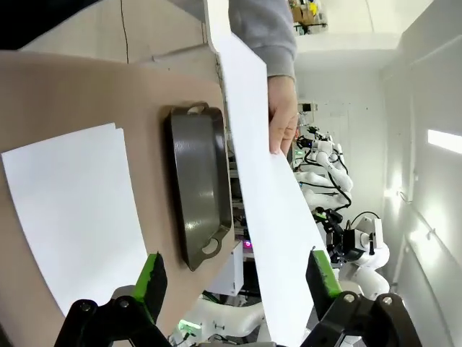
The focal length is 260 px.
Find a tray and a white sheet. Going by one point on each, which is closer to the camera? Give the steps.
Tray: at (195, 128), depth: about 66.1 cm
White sheet: at (69, 182), depth: about 31.8 cm
Depths: 31.8 < 66.1
Answer: white sheet
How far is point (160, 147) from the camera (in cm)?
53.1
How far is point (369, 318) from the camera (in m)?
0.083
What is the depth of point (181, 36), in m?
2.314
